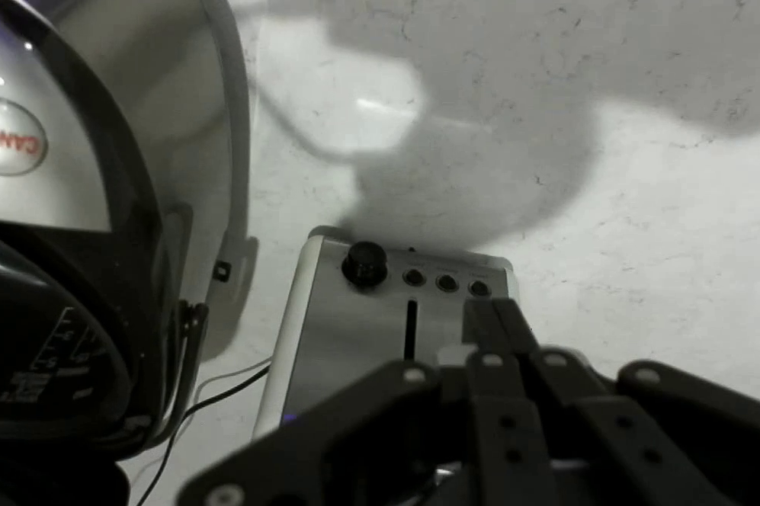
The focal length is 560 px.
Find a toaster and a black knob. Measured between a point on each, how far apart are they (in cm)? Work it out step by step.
Toaster: at (351, 334), depth ≈ 32.9 cm
Black knob: at (363, 264), depth ≈ 34.7 cm
Difference in the image plane ≈ 4.2 cm
Depth difference = 34.7 − 32.9 = 1.8 cm
Straight-line distance = √(difference in the image plane² + depth difference²) = √(4.2² + 1.8²) = 4.6 cm
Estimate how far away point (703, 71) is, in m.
0.303
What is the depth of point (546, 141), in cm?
34.2
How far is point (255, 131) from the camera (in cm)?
35.3
